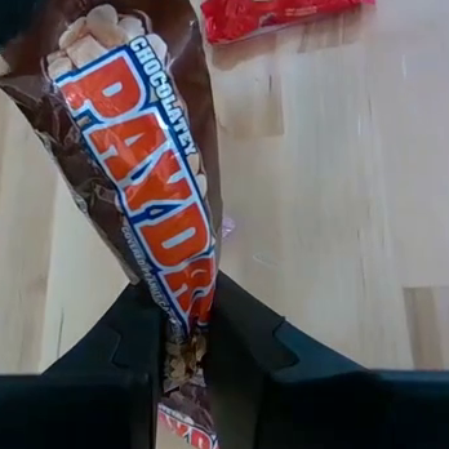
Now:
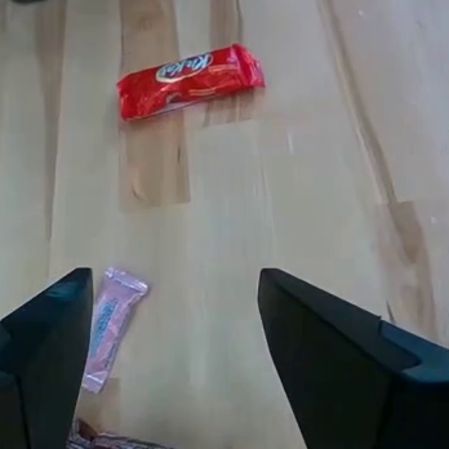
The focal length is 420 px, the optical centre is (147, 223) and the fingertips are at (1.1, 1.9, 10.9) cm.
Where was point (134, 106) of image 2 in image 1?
[221, 29]
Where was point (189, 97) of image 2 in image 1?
[285, 18]
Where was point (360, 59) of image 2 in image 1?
out of view
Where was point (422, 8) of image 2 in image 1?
out of view
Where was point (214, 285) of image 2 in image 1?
[310, 225]
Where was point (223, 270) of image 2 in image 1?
[321, 208]
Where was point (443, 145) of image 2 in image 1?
out of view
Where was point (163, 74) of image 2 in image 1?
out of view
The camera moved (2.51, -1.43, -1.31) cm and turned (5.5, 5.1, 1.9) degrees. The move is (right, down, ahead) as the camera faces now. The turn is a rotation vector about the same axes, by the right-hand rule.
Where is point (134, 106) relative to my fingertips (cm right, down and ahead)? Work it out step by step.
Match in image 1: (221, 29)
Lens distortion: small
Corrected for the turn = (221, 29) rotated by (-5.5, -5.1, -1.9) degrees = (175, 76)
Parallax in x = 175 - 134 = 41 px
Pixels from centre = 175 - 147 = 28 px
Depth = (focal length * move right - pixels from centre * move ahead) / parallax = (420 * 2.51 - 28 * (-1.31)) / 41 = (1054.2 - (-36.68)) / 41 = 1090.88 / 41 = 26.6 cm
Right of the camera = (x - centre x) * depth / focal length = (134 - 147) * 26.6 / 420 = -0.8 cm
Down from the camera = (y - centre y) * depth / focal length = (106 - 223) * 26.6 / 420 = -7.4 cm
From the fingertips = (right, down, depth) - fingertips = (-0.8, -7.4, 26.6) - (1.1, 1.9, 10.9) = (-1.9, -9.3, 15.7) cm
Between the fingers? no
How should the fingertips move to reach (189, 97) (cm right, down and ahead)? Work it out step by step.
Match in image 1: (285, 18)
Lens distortion: small
Corrected for the turn = (285, 18) rotated by (-5.5, -5.1, -1.9) degrees = (234, 66)
Parallax in x = 234 - 189 = 45 px
Pixels from centre = 234 - 147 = 87 px
Depth = (focal length * move right - pixels from centre * move ahead) / parallax = (420 * 2.51 - 87 * (-1.31)) / 45 = (1054.2 - (-113.97)) / 45 = 1168.17 / 45 = 26.0 cm
Right of the camera = (x - centre x) * depth / focal length = (189 - 147) * 26.0 / 420 = 2.6 cm
Down from the camera = (y - centre y) * depth / focal length = (97 - 223) * 26.0 / 420 = -7.8 cm
From the fingertips = (right, down, depth) - fingertips = (2.6, -7.8, 26.0) - (1.1, 1.9, 10.9) = (1.5, -9.7, 15.1) cm
Between the fingers? no
